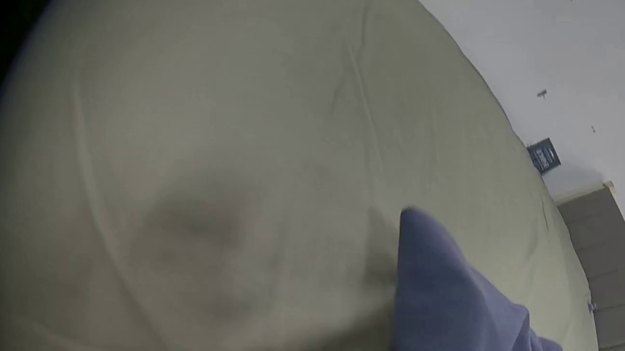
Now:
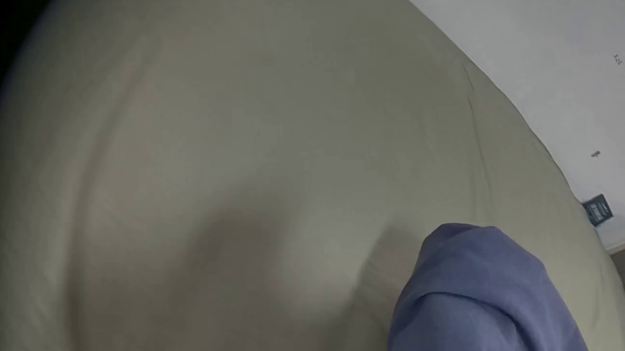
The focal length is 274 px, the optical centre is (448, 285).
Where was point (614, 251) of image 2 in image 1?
[561, 201]
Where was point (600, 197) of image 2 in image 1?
[546, 142]
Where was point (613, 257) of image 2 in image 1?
[561, 207]
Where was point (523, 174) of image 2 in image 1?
[436, 71]
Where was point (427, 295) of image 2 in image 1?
moved
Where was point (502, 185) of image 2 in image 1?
[390, 58]
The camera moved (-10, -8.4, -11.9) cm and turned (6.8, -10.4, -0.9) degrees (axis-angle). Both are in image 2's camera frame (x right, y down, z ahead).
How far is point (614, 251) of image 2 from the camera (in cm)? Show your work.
Match in image 1: (561, 201)
Lens distortion: too large to triangulate
Estimated depth ~ 137.0 cm
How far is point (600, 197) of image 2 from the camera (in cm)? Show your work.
Match in image 1: (546, 142)
Lens distortion: too large to triangulate
Estimated depth ~ 120.0 cm
